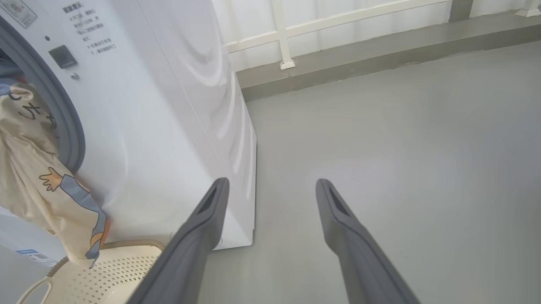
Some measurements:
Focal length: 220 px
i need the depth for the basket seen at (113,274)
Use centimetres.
Around 48.9 cm

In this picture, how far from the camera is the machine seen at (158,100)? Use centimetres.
Around 25.8 cm

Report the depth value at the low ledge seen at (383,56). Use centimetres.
Around 98.4 cm

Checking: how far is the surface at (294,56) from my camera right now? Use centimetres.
Around 120.1 cm

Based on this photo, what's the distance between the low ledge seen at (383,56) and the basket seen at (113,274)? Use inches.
Around 47.8 in

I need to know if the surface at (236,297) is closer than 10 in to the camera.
No

